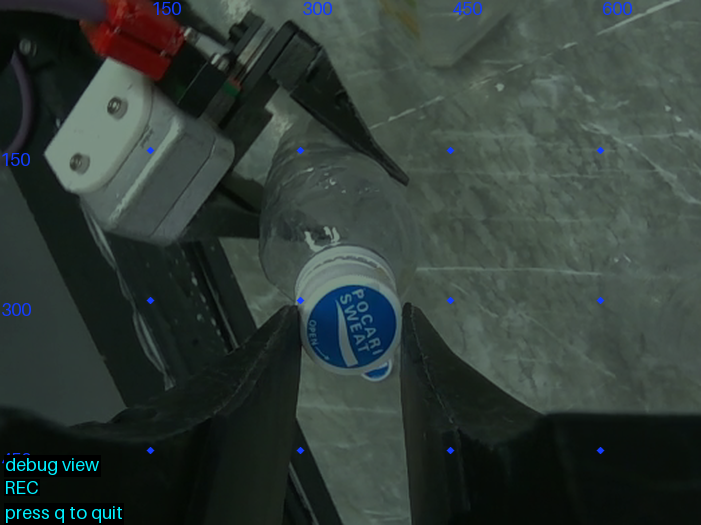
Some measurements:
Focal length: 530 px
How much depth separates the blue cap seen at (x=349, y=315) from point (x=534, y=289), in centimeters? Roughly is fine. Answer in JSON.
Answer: {"value_cm": 27}
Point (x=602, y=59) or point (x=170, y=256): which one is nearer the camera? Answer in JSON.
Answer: {"value": "point (x=602, y=59)"}
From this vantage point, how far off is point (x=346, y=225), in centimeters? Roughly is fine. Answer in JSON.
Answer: {"value_cm": 18}
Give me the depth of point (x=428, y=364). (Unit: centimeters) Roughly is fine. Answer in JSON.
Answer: {"value_cm": 10}
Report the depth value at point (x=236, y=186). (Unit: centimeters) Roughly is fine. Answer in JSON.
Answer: {"value_cm": 26}
